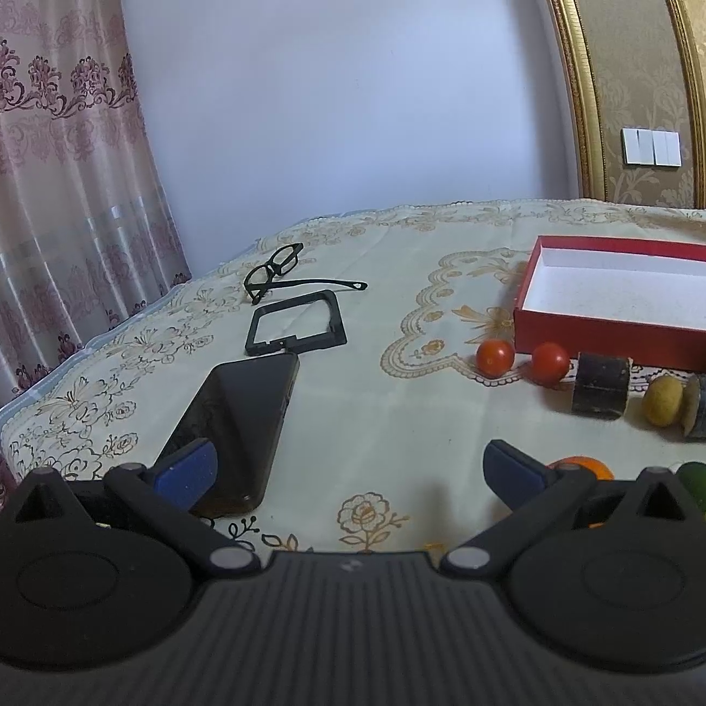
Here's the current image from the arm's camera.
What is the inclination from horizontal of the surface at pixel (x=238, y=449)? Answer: About 4°
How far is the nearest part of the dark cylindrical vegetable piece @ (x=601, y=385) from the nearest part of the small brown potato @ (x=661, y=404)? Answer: About 0.5 inches
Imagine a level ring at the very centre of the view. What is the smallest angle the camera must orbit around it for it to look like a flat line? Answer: About 30°
